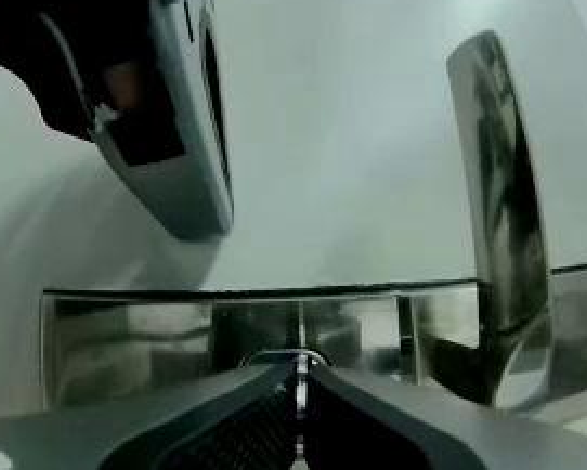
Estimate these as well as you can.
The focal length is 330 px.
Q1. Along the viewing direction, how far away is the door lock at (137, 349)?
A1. 14.5 cm

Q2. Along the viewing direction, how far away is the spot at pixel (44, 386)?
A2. 14.3 cm

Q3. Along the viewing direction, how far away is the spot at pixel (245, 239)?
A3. 15.5 cm

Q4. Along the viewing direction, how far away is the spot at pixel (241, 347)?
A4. 14.4 cm

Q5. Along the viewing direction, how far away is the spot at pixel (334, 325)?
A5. 14.4 cm

